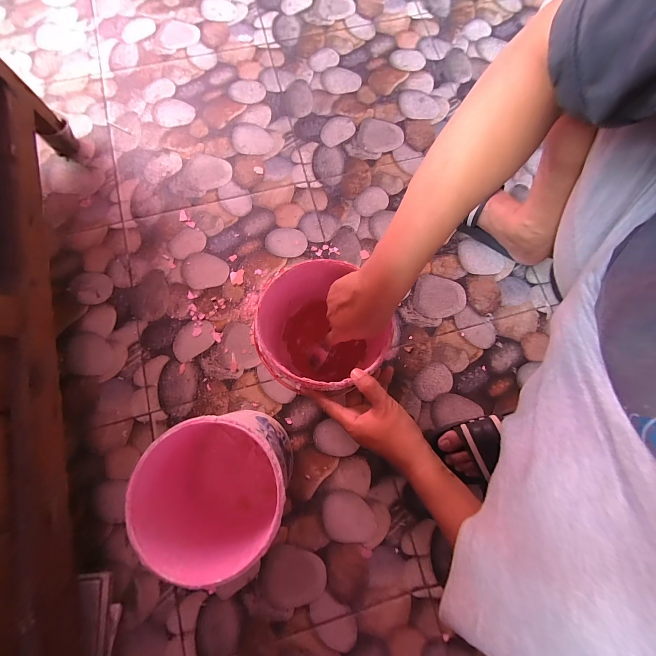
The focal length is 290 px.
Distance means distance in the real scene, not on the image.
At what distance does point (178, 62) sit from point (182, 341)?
2.306 ft

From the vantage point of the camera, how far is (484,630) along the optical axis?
192 millimetres

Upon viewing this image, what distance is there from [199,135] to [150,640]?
959 millimetres

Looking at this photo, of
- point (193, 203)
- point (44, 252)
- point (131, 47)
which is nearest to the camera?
point (44, 252)

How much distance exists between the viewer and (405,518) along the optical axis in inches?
20.04

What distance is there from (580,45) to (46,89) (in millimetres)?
1056

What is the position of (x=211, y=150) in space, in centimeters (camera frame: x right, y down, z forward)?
(-26.5, -40.6, 66.5)

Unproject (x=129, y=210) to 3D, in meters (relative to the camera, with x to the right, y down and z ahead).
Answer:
(-0.425, -0.253, 0.624)

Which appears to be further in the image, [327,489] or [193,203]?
[193,203]

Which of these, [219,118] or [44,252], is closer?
[44,252]

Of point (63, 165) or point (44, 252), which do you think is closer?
point (44, 252)

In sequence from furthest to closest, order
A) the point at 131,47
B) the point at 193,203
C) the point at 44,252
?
the point at 131,47, the point at 193,203, the point at 44,252

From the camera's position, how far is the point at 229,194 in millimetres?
635

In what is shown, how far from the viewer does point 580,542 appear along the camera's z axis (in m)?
0.170

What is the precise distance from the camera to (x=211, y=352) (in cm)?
56.0

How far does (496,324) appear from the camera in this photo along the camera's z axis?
1.922 ft

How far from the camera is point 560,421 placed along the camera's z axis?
0.251m

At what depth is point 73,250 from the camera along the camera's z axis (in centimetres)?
60.2

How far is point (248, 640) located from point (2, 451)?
0.454m

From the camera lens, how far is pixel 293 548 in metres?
0.500

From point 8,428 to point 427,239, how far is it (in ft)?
1.842

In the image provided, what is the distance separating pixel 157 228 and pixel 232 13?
0.634 meters

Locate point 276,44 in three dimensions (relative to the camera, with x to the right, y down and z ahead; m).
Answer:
(-0.131, -0.714, 0.734)
